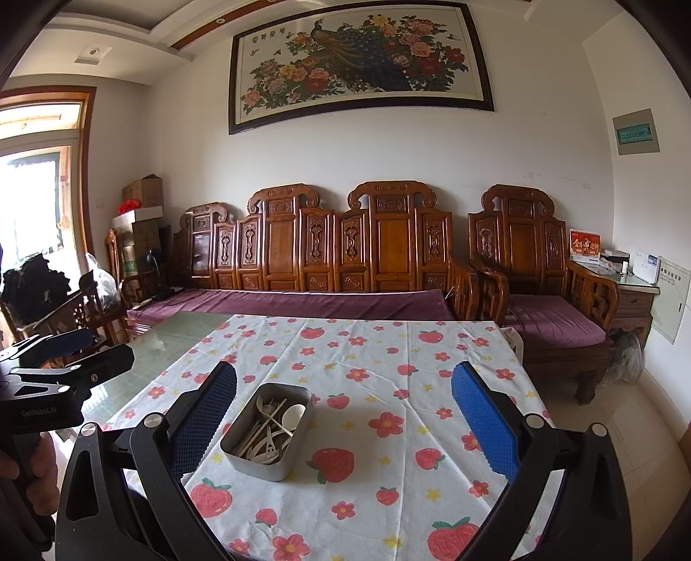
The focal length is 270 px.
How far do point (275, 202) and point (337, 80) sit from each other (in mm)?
935

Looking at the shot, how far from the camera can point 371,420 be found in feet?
1.607

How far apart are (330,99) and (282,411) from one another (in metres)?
1.708

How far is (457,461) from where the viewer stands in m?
0.362

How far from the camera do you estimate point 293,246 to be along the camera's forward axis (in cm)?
165.0

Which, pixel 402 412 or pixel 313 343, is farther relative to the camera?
pixel 313 343

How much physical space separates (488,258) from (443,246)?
0.285m

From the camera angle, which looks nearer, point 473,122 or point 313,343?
point 313,343

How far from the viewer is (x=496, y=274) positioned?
0.948m

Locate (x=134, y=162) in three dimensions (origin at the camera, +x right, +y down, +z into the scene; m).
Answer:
(-2.139, -1.313, 1.841)

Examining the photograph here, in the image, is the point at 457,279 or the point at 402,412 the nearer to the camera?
the point at 402,412

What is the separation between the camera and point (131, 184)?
5.405 ft

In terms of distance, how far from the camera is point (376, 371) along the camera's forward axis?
2.138ft

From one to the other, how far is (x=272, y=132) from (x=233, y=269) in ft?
3.296

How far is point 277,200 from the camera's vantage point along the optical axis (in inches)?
64.33

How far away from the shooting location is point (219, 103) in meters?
1.523

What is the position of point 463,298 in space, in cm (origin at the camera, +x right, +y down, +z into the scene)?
(51.0, 3.2, 106.0)
